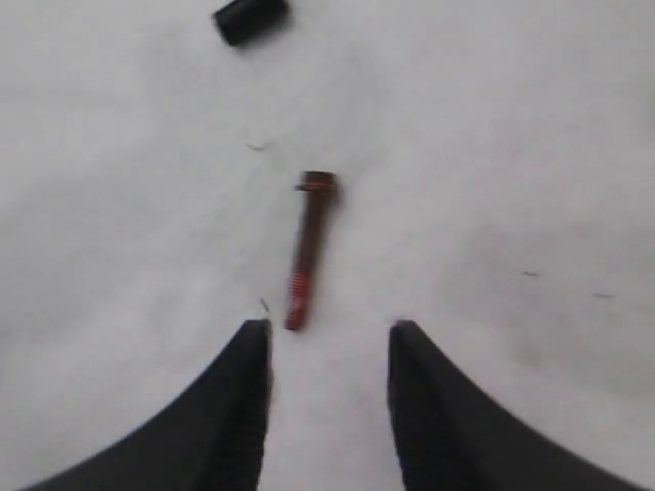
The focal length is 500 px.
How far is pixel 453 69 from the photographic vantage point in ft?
0.604

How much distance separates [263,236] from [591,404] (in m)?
0.142

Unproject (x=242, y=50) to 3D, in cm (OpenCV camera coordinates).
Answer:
(-4.1, -7.8, 22.4)

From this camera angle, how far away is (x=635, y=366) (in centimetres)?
16.6

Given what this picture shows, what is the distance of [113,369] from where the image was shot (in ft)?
0.862

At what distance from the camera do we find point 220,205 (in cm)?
23.3

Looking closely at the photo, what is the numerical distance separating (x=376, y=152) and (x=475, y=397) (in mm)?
128

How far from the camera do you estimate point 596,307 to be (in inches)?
6.69

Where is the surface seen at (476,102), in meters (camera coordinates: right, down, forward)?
(0.052, -0.044, 0.182)

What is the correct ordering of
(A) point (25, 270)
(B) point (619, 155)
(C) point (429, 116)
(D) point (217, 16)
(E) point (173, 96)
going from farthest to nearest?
(A) point (25, 270) > (E) point (173, 96) > (D) point (217, 16) > (C) point (429, 116) > (B) point (619, 155)

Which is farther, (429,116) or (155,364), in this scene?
(155,364)

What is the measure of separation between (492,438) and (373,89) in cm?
15.1

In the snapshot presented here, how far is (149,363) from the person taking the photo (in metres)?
0.252

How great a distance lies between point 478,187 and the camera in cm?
18.3

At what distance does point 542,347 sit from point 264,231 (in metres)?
0.121

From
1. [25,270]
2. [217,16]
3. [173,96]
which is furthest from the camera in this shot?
[25,270]

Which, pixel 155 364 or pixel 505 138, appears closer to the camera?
pixel 505 138

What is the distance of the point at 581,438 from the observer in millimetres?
174

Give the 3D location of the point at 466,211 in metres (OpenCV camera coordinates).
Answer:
(0.049, -0.005, 0.186)

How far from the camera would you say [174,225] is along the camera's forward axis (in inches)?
9.65

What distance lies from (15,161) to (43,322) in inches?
3.78

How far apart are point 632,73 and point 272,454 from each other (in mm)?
204
